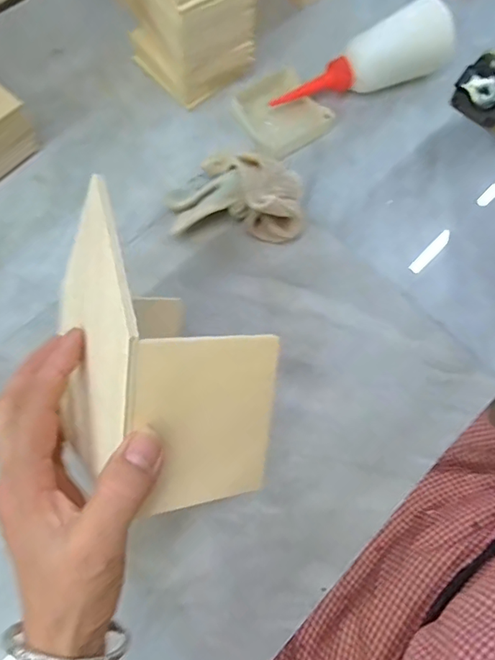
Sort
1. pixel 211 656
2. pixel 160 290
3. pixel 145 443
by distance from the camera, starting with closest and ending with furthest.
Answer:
1. pixel 145 443
2. pixel 211 656
3. pixel 160 290

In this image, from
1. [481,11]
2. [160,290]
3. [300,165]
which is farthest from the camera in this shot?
[481,11]

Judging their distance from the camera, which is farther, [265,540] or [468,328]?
[468,328]

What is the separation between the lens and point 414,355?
0.404 m

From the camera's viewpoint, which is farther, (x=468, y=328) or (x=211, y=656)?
(x=468, y=328)

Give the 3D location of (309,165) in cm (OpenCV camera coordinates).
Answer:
(5.8, -15.3, 45.7)

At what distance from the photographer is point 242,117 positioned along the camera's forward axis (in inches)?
18.26

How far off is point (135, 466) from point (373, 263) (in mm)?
299

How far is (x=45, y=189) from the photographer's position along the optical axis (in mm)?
446

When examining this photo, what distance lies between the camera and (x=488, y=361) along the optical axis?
409 millimetres

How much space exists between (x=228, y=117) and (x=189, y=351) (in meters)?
0.320

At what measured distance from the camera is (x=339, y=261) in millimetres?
427

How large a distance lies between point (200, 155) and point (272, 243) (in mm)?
116

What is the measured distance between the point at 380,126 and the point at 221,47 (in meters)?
0.168

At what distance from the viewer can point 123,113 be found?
0.469 metres

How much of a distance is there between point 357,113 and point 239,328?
253 mm

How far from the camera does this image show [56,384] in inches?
9.54

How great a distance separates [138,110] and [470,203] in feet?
1.078

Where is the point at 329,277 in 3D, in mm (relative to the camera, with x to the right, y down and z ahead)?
(70, -45, 422)

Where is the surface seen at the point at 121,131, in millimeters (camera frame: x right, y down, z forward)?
(-118, -187, 464)

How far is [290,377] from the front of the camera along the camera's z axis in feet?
1.275

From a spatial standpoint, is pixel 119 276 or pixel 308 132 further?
pixel 308 132

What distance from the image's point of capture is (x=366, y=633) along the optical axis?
1.078 ft
